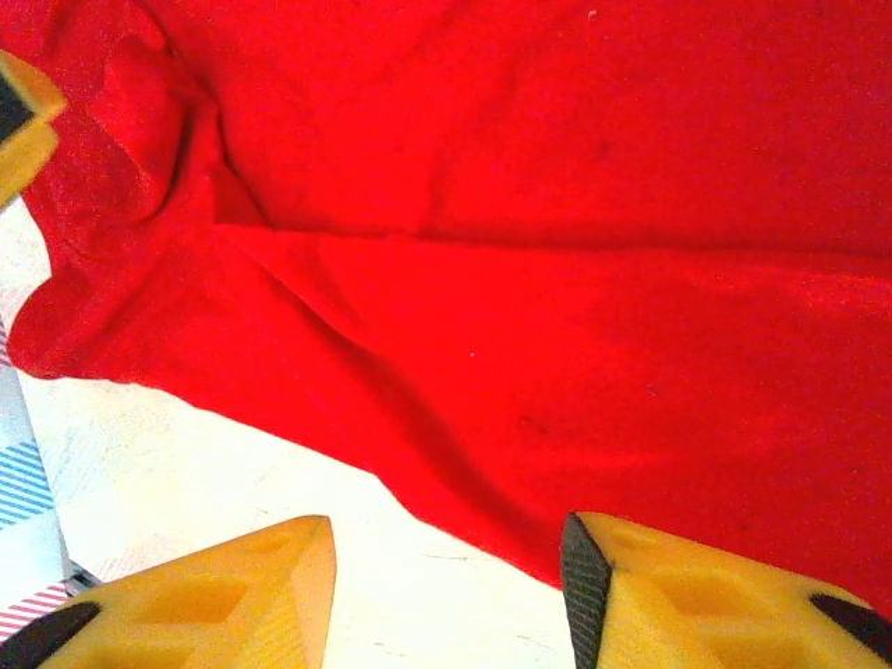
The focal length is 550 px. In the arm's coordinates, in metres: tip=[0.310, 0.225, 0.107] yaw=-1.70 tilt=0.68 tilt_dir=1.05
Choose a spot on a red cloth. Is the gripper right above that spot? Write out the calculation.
Red cloth: pixel (537, 258)
Spot straight below the gripper: (625, 399)
Offset right in the picture ~ -0.028 m
Offset up in the picture ~ 0.041 m
Picture right, in the arm's axes = (cos(yaw), sin(yaw)) = (cos(-1.70), sin(-1.70)) = (-0.129, -0.992)
Picture up, in the arm's axes = (-sin(yaw), cos(yaw)) = (0.992, -0.129)
Move = offset right * picture right + offset up * picture up = -0.028 * (-0.129, -0.992) + 0.041 * (0.992, -0.129) = (0.044, 0.022) m
Goal = tip + move = (0.310, 0.225) + (0.044, 0.022) = (0.354, 0.247) m
Distance to move = sqrt(0.044**2 + 0.022**2) = 0.049 m
Lined up (within 0.02 m)? 0.049 >= 0.02, so no
